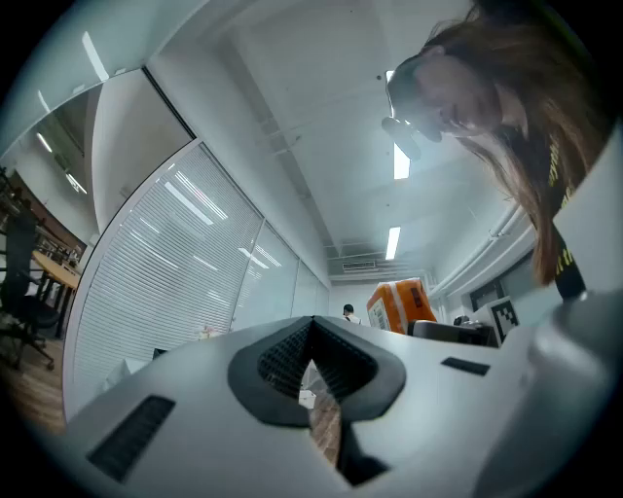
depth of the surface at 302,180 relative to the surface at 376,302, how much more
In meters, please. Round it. About 2.3 m.
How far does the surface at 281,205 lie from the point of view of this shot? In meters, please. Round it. Around 2.2 m.
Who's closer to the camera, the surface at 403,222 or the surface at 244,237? The surface at 244,237 is closer.
